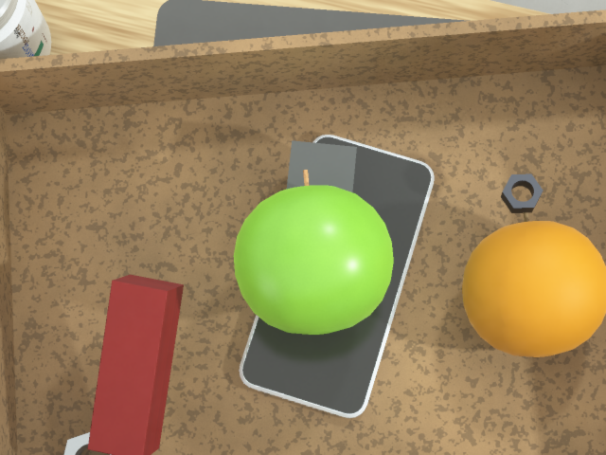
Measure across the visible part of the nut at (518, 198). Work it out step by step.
Physical size ≈ 2.4 cm
Edges: (511, 212), (531, 175)
Size in pixels = √((531 − 511)² + (212 − 175)²) = 42 px
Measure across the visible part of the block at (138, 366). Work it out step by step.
Physical size ≈ 3.9 cm
Edges: (100, 361), (169, 371)
Size in pixels = √((169 − 100)² + (371 − 361)²) = 70 px
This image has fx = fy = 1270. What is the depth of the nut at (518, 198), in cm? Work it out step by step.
Depth = focal length × physical size / size in pixels = 1270 × 2.4 / 42 = 72.6 cm
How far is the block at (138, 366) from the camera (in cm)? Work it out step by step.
Depth = focal length × physical size / size in pixels = 1270 × 3.9 / 70 = 70.8 cm
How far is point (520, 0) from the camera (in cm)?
173.1
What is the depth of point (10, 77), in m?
0.700
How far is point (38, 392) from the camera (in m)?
0.724
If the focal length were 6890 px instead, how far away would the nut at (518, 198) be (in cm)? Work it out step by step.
Depth = focal length × physical size / size in pixels = 6890 × 2.4 / 42 = 393.7 cm
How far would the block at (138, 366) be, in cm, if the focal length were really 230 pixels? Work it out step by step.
Depth = focal length × physical size / size in pixels = 230 × 3.9 / 70 = 12.8 cm
